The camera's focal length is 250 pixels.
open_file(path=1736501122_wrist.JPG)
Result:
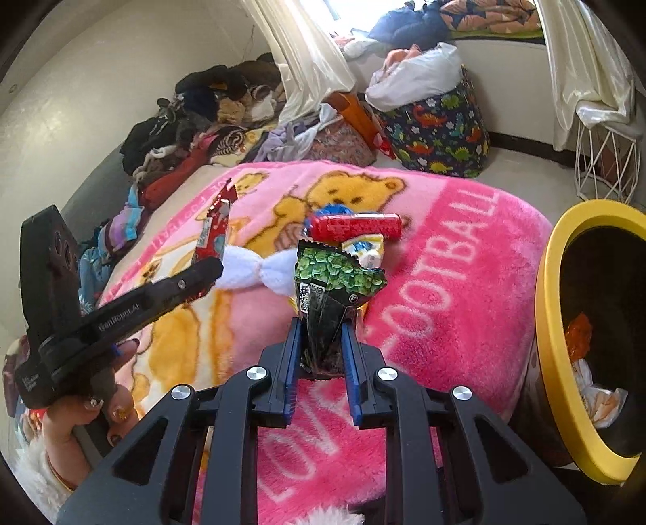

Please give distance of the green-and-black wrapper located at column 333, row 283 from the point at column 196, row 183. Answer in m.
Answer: It comes to 1.210 meters.
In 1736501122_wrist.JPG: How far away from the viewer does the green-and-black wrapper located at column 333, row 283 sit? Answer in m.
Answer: The camera is 0.117 meters from the green-and-black wrapper located at column 333, row 283.
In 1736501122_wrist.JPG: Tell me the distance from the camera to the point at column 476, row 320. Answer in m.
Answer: About 0.167 meters from the camera.
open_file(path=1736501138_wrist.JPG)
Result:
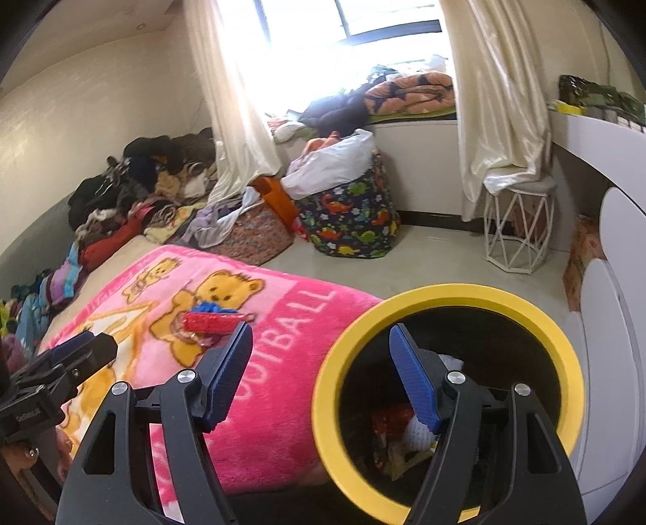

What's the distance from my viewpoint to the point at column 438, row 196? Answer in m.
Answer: Looks like 1.263 meters.
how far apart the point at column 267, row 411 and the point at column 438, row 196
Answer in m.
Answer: About 1.374 meters, straight-line.
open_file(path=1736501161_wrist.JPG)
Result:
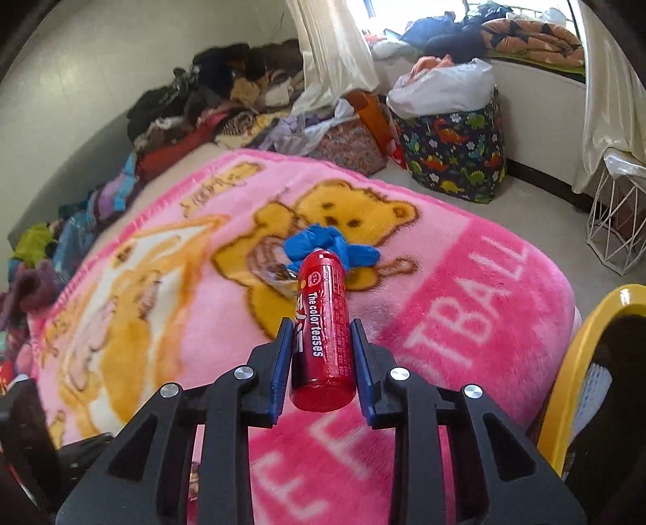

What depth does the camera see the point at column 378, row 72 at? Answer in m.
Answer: Roughly 1.206 meters.
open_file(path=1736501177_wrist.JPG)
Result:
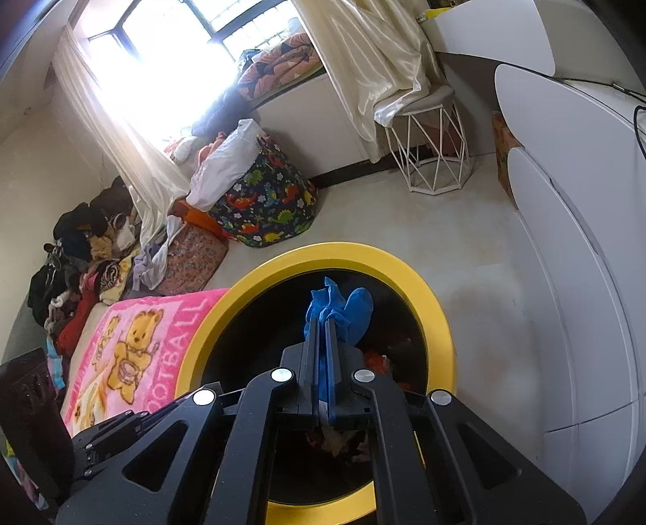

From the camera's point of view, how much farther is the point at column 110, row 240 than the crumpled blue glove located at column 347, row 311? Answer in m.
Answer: Roughly 1.142 meters.
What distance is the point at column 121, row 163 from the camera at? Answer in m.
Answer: Looks like 1.223 meters.
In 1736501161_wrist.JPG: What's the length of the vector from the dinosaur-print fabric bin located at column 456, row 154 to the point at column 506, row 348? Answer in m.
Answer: Straight line: 0.944 meters.
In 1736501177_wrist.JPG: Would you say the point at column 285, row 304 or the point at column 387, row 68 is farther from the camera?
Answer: Probably the point at column 387, row 68.
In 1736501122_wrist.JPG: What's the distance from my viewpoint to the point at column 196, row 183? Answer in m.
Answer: About 1.070 meters from the camera.
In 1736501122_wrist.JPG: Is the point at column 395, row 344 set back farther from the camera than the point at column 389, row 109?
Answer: no
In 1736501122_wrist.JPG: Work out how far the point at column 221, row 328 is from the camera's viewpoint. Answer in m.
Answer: It's roughly 0.260 meters from the lens.
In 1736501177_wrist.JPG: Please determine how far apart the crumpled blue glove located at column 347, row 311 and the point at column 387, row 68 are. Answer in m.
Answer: It's about 1.065 meters.
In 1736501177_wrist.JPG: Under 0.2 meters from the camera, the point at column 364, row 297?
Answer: yes
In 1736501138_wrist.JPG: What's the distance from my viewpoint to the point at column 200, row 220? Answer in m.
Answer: Close to 1.334 meters.
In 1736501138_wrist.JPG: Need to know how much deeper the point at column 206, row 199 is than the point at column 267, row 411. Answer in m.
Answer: The point at column 206, row 199 sits 1.394 meters further back.
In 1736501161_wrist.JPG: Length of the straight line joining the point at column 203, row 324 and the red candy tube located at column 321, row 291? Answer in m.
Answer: My estimate is 0.155 meters.
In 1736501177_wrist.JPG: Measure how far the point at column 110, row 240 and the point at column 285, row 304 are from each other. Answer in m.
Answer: Somewhere around 1.779 meters.
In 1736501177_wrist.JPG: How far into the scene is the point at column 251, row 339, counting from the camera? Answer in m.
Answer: That's 0.295 meters.
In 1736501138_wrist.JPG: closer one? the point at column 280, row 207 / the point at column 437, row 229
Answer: The nearer one is the point at column 437, row 229.
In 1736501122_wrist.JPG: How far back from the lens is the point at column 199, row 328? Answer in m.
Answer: 0.271 meters or so.
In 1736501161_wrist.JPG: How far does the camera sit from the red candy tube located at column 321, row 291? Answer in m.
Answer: 0.127 meters, roughly.
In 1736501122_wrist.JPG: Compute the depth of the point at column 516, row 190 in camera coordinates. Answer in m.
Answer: Looks like 0.821 meters.
